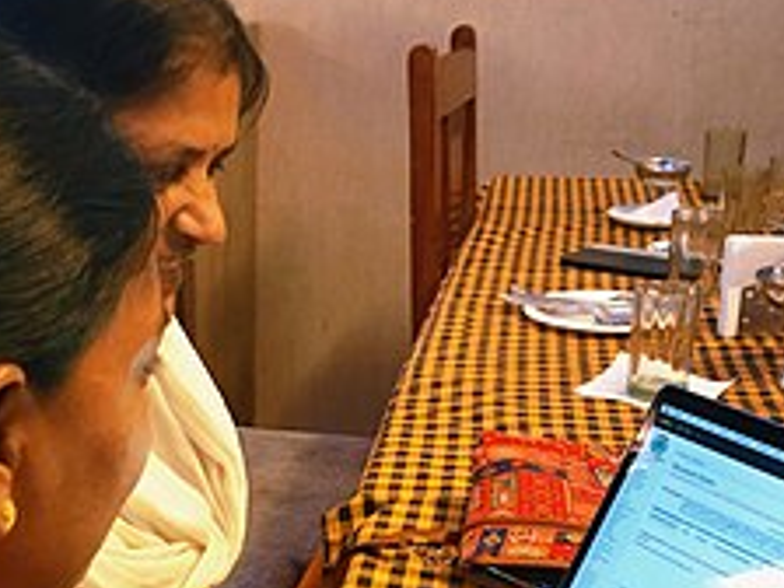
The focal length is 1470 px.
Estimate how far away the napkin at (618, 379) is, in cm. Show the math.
Edge pixels: (575, 393), (733, 382)
Real size ≈ 18.6 cm
Size in the image = √((733 − 575)² + (393 − 382)²) = 158 px
Depth = focal length × real size ÷ size in the image = 1470 × 18.6 ÷ 158 = 173.1 cm
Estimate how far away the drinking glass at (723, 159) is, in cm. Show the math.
Edge pixels: (725, 126), (718, 200)
Real size ≈ 13.2 cm
Size in the image = √((725 − 718)² + (200 − 126)²) = 74 px
Depth = focal length × real size ÷ size in the image = 1470 × 13.2 ÷ 74 = 262.2 cm
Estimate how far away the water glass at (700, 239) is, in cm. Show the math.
Edge pixels: (697, 206), (697, 282)
Real size ≈ 10.8 cm
Size in the image = 282 − 206 = 76 px
Depth = focal length × real size ÷ size in the image = 1470 × 10.8 ÷ 76 = 208.9 cm
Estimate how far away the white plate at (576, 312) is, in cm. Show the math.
Edge pixels: (504, 298), (633, 299)
Real size ≈ 17.2 cm
Size in the image = √((633 − 504)² + (299 − 298)²) = 129 px
Depth = focal length × real size ÷ size in the image = 1470 × 17.2 ÷ 129 = 196.0 cm
